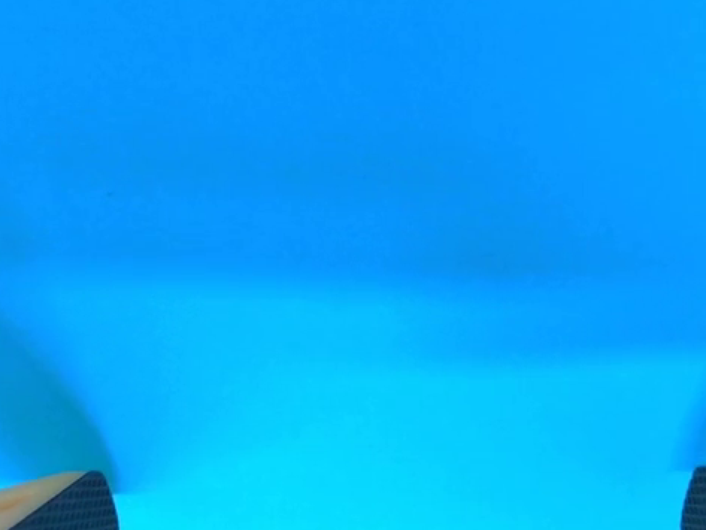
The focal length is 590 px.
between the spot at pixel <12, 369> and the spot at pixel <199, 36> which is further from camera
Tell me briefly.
The spot at pixel <12, 369> lies farther out.

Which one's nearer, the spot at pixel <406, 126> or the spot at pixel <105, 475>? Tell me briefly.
The spot at pixel <406, 126> is nearer.

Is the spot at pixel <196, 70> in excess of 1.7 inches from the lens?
yep

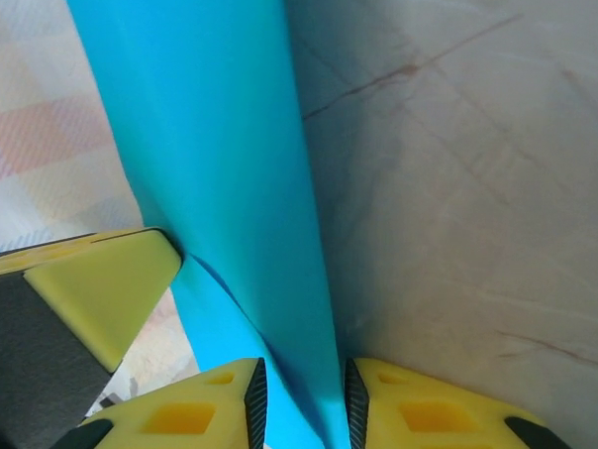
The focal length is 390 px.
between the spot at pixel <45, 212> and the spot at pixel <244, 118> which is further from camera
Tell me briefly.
The spot at pixel <45, 212> lies farther out.

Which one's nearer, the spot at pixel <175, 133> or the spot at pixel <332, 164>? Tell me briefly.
The spot at pixel <332, 164> is nearer.

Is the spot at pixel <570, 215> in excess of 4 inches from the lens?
nope

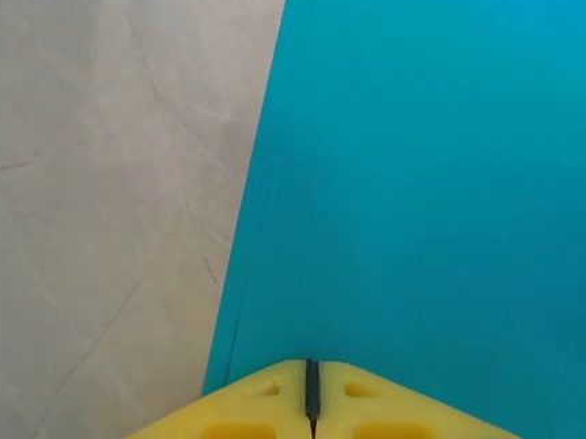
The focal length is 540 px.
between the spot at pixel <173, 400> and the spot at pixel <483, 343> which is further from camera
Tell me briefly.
The spot at pixel <483, 343> lies farther out.

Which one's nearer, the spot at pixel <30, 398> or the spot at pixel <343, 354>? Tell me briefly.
The spot at pixel <30, 398> is nearer.

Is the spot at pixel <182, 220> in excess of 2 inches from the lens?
yep

